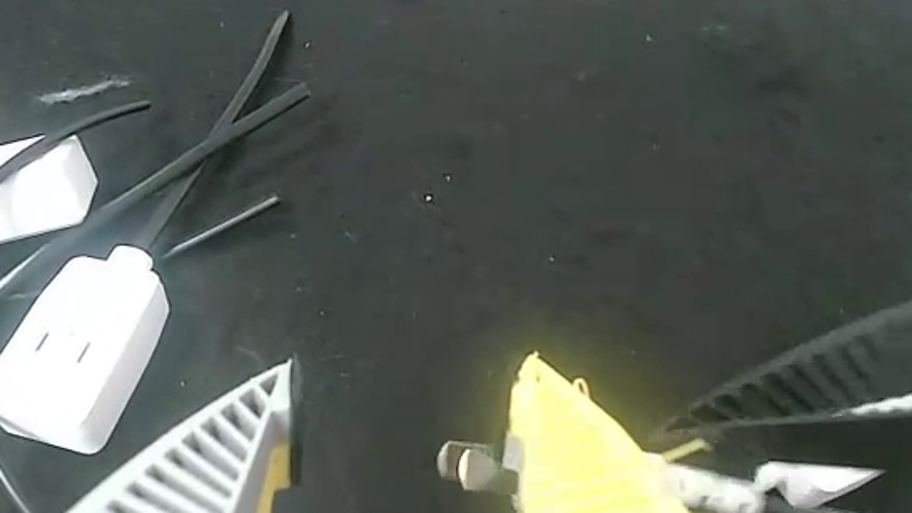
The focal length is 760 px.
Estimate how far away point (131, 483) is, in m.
0.09
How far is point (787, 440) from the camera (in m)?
0.12
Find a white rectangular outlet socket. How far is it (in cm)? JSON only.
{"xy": [74, 350], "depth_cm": 19.3}
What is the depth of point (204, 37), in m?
0.29
